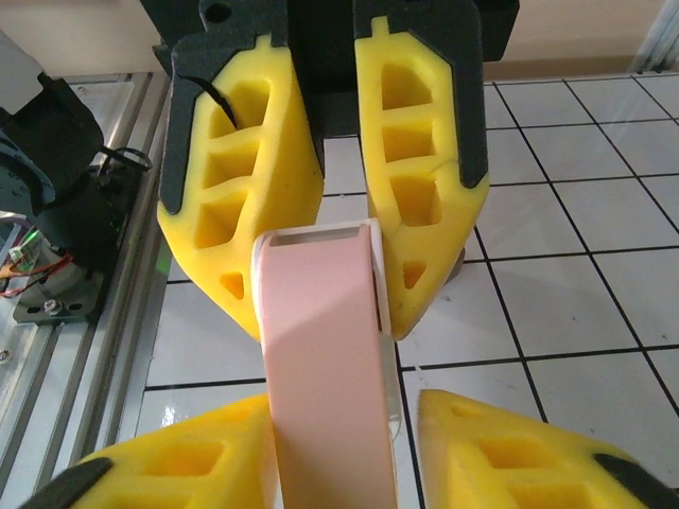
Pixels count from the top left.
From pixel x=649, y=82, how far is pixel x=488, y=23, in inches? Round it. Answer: 25 in
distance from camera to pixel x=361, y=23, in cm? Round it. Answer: 9 cm
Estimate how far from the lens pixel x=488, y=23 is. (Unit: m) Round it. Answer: 0.11 m
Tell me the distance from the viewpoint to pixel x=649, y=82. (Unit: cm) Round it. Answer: 58 cm
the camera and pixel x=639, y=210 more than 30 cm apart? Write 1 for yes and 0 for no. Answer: 1
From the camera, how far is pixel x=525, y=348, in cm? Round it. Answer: 34 cm
